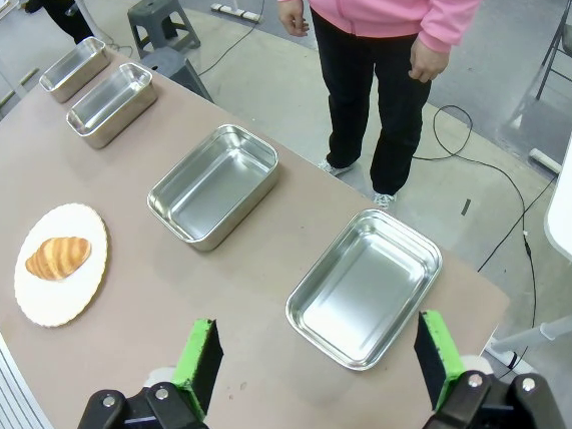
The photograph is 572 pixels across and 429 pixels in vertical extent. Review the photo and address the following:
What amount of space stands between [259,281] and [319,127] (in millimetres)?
1407

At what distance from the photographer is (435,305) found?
44.1 cm

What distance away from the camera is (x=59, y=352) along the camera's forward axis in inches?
18.43

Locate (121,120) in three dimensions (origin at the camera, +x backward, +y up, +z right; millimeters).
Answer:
(-641, 184, -321)

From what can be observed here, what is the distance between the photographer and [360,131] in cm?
139.4

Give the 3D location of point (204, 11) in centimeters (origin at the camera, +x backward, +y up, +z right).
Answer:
(-247.2, 158.5, -64.3)

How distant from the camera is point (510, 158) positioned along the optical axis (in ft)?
5.091

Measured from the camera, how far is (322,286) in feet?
1.531

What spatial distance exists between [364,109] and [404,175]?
30.3cm

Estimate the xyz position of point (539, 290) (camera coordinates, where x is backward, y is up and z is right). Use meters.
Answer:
(-1.246, -0.316, 1.076)

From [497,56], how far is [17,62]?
13.128 feet

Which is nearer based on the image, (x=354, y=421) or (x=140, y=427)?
(x=140, y=427)

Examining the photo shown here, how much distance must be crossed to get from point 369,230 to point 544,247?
1.353m

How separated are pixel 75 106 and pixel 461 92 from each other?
1.876 m

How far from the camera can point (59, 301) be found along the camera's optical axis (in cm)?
49.8

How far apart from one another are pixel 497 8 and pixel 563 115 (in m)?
1.180

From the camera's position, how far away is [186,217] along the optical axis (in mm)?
551

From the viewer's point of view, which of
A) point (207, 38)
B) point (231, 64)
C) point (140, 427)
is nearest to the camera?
point (140, 427)

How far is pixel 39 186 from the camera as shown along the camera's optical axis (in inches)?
24.91

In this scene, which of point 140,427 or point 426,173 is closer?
point 140,427

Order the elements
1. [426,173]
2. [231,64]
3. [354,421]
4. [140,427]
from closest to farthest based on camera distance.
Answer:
[140,427]
[354,421]
[426,173]
[231,64]

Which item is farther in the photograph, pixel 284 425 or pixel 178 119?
pixel 178 119

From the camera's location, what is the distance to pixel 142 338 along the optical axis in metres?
0.467
